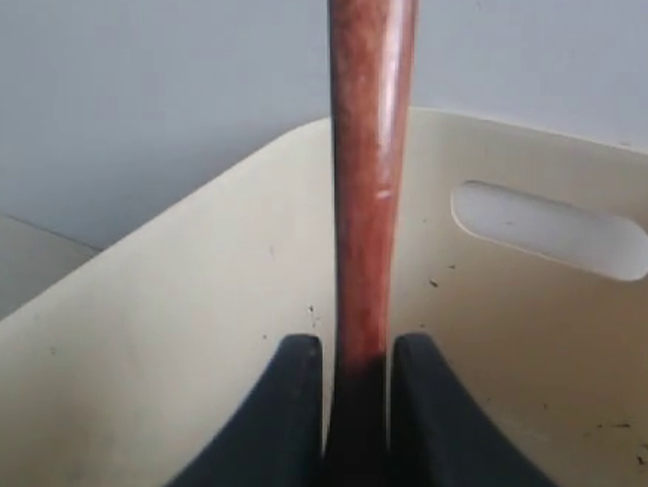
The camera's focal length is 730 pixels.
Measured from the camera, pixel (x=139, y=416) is 24 centimetres away.
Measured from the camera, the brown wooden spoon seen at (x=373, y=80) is 8 centimetres away.
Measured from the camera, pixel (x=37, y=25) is 38 centimetres away.
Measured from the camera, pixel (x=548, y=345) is 29 centimetres away.
